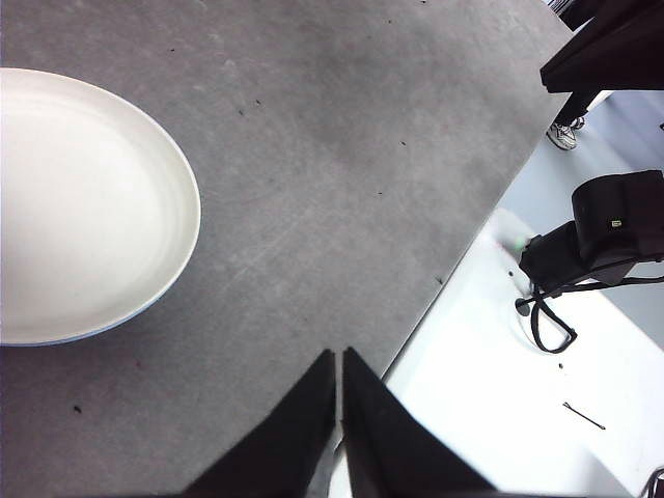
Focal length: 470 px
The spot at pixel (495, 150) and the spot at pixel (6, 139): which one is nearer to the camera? spot at pixel (6, 139)
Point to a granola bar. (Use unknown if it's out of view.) unknown
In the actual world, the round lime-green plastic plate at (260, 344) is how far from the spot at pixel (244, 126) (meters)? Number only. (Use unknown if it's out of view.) unknown
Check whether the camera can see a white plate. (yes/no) yes
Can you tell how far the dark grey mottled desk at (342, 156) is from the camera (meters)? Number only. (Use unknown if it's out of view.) 0.476
